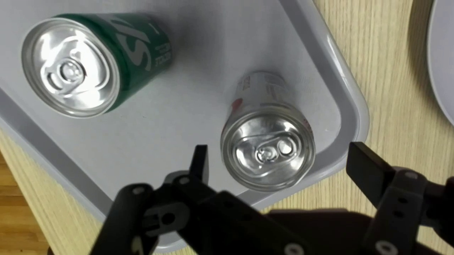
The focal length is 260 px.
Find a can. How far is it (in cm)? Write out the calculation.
Pixel: (267, 136)
Endpoints: (221, 153), (303, 114)
Size in the image = sqrt((303 - 221)**2 + (153 - 114)**2) = 91 px
Actual size ~ 5.3 cm
Distance from the camera = focal length * actual size / size in the image = 260 * 5.3 / 91 = 15.1 cm
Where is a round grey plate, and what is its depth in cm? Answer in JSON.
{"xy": [440, 34], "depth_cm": 21.1}
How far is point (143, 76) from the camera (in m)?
0.168
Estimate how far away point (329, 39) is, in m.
0.209
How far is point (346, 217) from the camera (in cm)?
9.0
